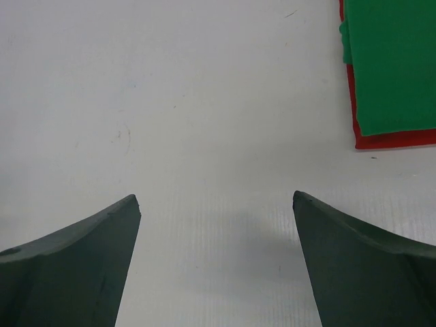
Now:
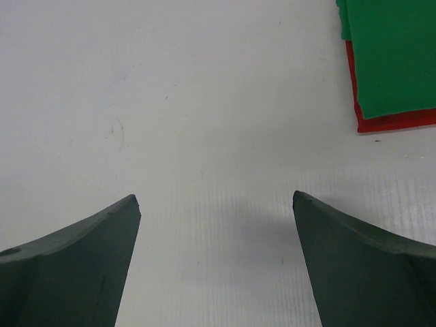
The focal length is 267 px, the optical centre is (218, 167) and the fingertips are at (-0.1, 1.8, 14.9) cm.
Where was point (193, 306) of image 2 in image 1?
[190, 311]
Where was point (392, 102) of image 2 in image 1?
[388, 122]
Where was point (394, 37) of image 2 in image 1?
[391, 64]
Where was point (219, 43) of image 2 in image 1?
[228, 59]
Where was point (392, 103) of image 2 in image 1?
[388, 123]
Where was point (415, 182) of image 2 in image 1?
[407, 198]
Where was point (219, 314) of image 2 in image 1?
[215, 320]
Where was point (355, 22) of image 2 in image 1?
[356, 48]
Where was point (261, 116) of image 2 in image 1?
[265, 130]
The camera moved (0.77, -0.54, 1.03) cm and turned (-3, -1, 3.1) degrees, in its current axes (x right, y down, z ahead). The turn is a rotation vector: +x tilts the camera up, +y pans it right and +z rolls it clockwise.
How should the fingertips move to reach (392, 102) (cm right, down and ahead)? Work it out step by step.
Match in image 1: (388, 122)
Lens distortion: small
Without the rotation = (388, 122) rotated by (3, 1, -3.1) degrees = (393, 97)
Shift in y = 97 - 102 = -5 px, too small to triangulate
Depth by eye ≈ 16.4 cm
Right of the camera = (x - centre x) * depth / focal length = (392 - 218) * 16.4 / 267 = 10.7 cm
Down from the camera = (y - centre y) * depth / focal length = (102 - 167) * 16.4 / 267 = -4.0 cm
From the fingertips = (right, down, depth) - fingertips = (10.7, -4.0, 16.4) - (-0.1, 1.8, 14.9) = (10.8, -5.8, 1.5) cm
Between the fingers? no
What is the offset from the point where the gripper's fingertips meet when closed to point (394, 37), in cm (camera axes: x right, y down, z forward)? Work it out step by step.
Match in image 1: (391, 64)
Lens distortion: small
Without the rotation = (391, 64) rotated by (3, 1, -3.1) degrees = (395, 37)
Shift in x = 395 - 394 = 1 px, too small to triangulate
Depth by eye ≈ 16.6 cm
Right of the camera ≈ 11.1 cm
Down from the camera ≈ -8.2 cm
From the fingertips = (right, down, depth) - fingertips = (11.1, -8.2, 16.6) - (-0.1, 1.8, 14.9) = (11.2, -10.0, 1.7) cm
Between the fingers? no
